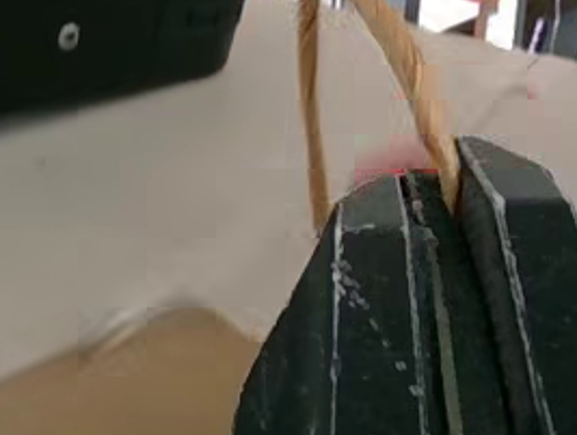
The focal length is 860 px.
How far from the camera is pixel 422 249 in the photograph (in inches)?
2.81

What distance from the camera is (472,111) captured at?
54.4 cm

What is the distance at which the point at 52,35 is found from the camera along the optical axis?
44.7cm

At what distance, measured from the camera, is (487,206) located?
7.5cm

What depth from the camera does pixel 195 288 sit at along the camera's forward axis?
35.8 cm

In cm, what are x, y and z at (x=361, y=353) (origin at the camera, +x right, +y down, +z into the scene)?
(0.5, 1.0, 6.2)

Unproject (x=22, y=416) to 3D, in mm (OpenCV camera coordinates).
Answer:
(-87, 65, 297)

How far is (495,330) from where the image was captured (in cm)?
6.6

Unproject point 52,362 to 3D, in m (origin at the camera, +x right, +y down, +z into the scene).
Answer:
(-0.083, 0.051, 0.319)

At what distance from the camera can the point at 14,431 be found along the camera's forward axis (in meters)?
0.292

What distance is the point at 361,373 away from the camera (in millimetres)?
61

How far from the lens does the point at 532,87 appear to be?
1.918ft
